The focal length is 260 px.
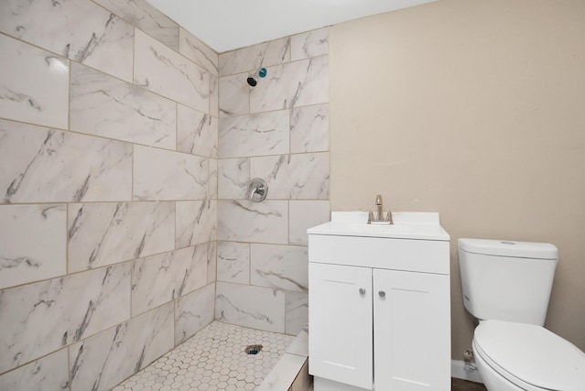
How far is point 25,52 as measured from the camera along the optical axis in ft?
3.51

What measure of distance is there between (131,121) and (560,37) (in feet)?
7.75

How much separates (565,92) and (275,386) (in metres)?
2.11

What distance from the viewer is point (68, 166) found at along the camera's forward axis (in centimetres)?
120

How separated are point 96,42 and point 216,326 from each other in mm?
1973

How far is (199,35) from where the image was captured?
193cm

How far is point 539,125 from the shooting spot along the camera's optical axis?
55.7 inches

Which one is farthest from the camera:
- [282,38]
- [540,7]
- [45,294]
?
[282,38]

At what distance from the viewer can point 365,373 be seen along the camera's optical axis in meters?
1.25

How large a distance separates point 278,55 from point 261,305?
6.21ft

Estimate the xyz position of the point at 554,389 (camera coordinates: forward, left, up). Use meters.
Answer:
(0.85, -0.84, -0.62)

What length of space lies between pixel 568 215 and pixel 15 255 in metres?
2.57

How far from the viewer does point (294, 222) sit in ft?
6.29

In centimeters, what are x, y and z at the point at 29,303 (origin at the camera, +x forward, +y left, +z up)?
(107, 107, -44)

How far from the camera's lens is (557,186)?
4.56 feet

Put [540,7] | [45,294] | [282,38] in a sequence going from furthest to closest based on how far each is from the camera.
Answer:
1. [282,38]
2. [540,7]
3. [45,294]

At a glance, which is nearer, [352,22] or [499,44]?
[499,44]

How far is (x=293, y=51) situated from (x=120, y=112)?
123cm

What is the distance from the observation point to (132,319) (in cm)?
147

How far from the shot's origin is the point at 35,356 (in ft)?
3.53

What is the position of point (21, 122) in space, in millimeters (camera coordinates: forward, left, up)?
(1054, 1089, 294)

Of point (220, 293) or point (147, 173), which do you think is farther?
point (220, 293)

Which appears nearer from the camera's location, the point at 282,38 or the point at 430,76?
the point at 430,76
